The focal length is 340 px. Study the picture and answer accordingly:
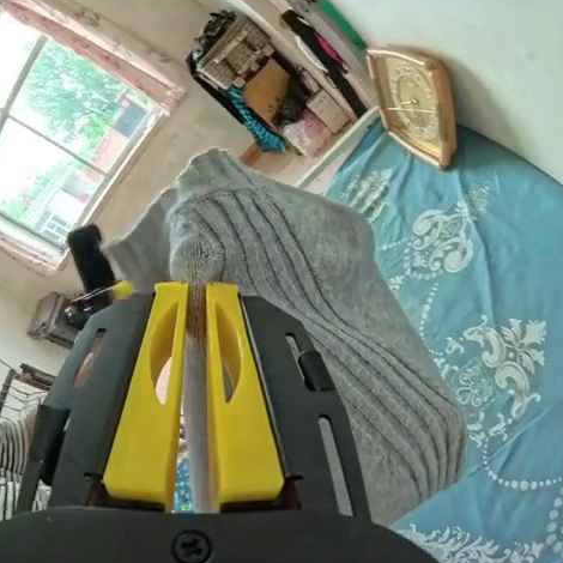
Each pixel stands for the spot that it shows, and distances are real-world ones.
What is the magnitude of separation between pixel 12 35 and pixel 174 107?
225.4cm

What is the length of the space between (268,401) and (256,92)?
10.666ft

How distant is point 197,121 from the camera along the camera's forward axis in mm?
3612

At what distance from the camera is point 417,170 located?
51.86 inches

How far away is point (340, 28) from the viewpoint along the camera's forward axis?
4.349 feet

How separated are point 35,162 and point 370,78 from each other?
14.085 feet

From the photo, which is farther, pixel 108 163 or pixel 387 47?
pixel 108 163

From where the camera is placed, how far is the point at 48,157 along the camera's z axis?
3535 millimetres

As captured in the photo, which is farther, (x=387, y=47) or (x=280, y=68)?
(x=280, y=68)

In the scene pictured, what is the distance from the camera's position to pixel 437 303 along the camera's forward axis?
1016 millimetres

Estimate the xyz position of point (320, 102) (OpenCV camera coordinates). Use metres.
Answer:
(0.426, -1.632, 2.899)

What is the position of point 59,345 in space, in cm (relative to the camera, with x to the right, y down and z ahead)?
(-345.0, 102.5, 441.3)

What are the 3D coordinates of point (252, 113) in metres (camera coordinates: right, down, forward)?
(-0.218, -1.608, 3.005)

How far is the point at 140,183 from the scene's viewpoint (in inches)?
152.83

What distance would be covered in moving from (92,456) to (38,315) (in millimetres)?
5644

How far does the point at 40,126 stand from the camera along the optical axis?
3.252 meters

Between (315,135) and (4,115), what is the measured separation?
387.3cm

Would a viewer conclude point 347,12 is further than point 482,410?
Yes

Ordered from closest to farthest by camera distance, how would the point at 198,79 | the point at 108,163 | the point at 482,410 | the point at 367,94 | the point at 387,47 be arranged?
the point at 482,410 < the point at 387,47 < the point at 367,94 < the point at 198,79 < the point at 108,163

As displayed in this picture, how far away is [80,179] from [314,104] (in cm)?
315.8

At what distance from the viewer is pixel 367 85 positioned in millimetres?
1495

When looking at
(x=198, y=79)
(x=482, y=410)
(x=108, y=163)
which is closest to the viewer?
(x=482, y=410)

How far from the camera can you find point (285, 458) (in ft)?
0.215
